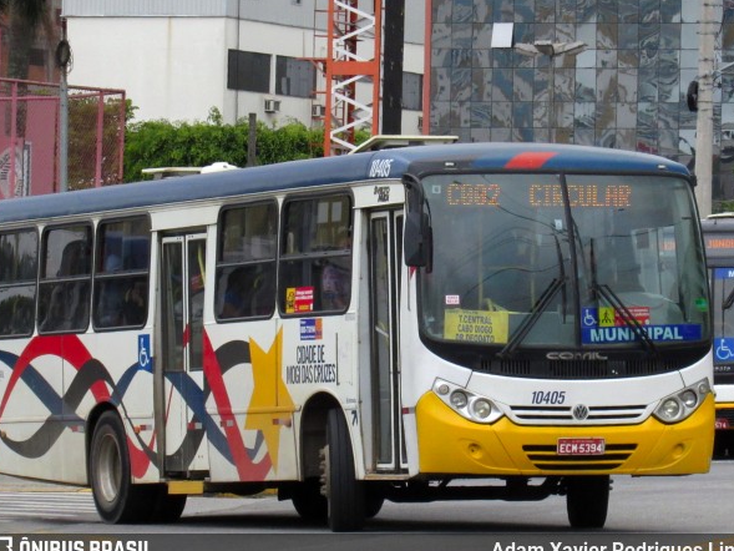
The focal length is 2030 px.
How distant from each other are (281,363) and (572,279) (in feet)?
8.93

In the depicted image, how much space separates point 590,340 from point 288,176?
3115mm

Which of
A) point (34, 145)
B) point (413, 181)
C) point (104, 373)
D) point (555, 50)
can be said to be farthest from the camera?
point (555, 50)

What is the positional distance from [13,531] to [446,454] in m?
4.54

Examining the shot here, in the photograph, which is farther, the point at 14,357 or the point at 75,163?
the point at 75,163

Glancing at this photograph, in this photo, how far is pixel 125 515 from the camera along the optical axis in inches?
715

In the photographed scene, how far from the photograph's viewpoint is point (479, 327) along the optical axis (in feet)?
47.8

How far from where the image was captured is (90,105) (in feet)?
128

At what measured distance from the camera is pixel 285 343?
52.8 feet

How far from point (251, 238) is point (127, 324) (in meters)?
2.07

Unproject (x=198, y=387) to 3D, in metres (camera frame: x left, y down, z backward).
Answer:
(1.44, 0.96, -17.37)

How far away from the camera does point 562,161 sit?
49.6 feet

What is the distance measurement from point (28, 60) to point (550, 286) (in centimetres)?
6043

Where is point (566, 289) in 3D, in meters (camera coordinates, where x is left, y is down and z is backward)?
(-1.44, 0.10, -14.68)

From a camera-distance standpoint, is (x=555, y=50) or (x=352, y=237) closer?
(x=352, y=237)

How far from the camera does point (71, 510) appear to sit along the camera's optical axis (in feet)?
68.9

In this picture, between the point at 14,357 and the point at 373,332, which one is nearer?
the point at 373,332

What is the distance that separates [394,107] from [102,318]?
20.0 feet

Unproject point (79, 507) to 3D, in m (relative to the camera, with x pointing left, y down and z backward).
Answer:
(3.06, 2.47, -21.57)

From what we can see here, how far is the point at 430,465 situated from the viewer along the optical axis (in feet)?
47.3

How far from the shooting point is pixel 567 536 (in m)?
14.7

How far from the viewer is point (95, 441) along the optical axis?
18.7 metres

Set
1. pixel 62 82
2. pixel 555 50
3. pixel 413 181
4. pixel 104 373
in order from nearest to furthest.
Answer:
1. pixel 413 181
2. pixel 104 373
3. pixel 62 82
4. pixel 555 50
